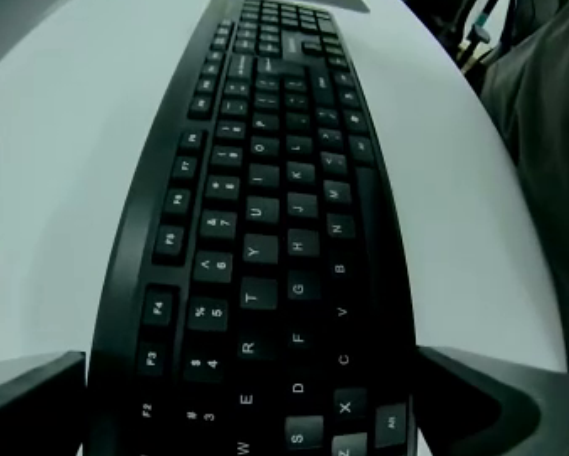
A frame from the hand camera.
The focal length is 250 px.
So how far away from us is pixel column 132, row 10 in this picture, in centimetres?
23.5
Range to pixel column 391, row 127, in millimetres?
202
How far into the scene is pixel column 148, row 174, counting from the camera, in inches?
4.7
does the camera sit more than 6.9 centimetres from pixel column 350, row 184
Yes
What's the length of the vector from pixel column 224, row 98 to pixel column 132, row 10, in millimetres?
271
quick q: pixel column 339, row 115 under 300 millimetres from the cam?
Yes
